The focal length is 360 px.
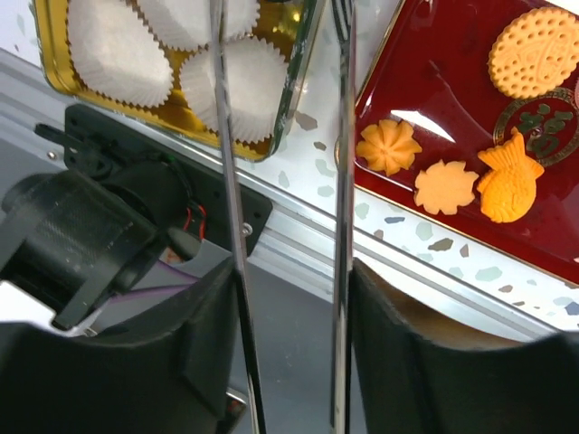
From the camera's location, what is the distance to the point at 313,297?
362mm

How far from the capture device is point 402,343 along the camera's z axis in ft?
0.24

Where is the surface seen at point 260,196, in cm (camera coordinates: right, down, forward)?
(-3.2, -2.3, 31.2)

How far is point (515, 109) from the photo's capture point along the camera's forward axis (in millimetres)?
230

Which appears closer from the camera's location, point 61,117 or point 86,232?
point 86,232

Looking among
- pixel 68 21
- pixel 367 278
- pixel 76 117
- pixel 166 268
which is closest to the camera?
pixel 367 278

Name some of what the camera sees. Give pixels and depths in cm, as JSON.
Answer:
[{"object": "cookies", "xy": [452, 172], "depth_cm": 24.9}, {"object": "red tray", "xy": [424, 81], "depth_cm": 23.4}]

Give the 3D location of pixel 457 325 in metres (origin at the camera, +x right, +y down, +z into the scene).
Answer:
(0.036, 0.023, 0.079)

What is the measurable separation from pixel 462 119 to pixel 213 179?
0.20 metres

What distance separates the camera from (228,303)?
4.81 inches

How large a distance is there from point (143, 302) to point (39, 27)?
0.30 metres

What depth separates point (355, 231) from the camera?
0.31 m

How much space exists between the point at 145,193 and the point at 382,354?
226 millimetres

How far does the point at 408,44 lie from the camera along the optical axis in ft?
0.74

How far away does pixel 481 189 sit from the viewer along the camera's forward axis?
25.3cm

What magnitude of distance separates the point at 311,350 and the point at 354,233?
16.4 cm

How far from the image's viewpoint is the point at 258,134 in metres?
0.26

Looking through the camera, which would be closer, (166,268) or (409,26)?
(409,26)
